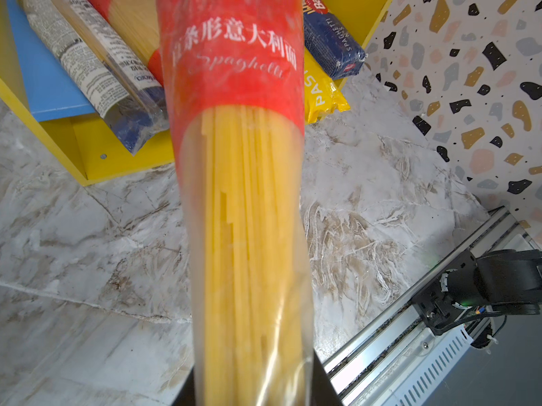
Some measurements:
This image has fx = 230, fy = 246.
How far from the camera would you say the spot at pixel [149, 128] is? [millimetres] Close to 254 millimetres.
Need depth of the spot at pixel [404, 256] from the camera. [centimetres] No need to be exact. Roughly 47 centimetres.
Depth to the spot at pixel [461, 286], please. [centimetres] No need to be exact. Roughly 42 centimetres from the viewpoint.
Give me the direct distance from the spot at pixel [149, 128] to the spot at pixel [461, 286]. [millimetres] That's roughly 554 millimetres.
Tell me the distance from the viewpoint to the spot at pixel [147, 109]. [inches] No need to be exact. About 10 inches.
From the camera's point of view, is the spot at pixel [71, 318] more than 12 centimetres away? yep
